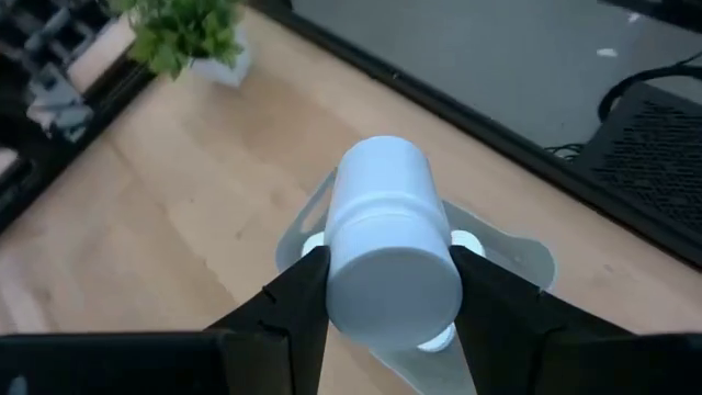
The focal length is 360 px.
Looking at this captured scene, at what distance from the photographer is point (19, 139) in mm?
476

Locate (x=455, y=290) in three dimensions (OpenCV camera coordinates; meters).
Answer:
(0.025, 0.022, 0.087)

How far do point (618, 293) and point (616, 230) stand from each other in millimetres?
54

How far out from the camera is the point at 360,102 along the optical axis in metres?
0.432

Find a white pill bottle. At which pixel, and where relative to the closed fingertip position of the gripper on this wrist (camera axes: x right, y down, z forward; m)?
(386, 237), offset (-0.002, -0.010, -0.024)

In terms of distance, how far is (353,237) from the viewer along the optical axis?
3.55 inches

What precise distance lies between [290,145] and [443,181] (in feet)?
0.631

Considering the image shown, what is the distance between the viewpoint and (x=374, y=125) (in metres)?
0.415

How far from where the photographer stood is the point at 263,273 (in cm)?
39.0

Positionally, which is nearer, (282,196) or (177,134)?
(282,196)

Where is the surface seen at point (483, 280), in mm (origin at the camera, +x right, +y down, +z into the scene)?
(30, 18, 80)

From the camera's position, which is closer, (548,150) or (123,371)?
(123,371)

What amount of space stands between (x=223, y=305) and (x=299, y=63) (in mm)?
324

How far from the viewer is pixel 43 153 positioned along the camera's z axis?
50.2 cm

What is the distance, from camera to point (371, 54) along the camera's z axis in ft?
1.414

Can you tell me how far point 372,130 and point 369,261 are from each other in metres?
0.344

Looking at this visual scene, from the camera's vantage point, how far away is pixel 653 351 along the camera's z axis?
4.0 cm

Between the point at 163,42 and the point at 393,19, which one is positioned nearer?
the point at 163,42
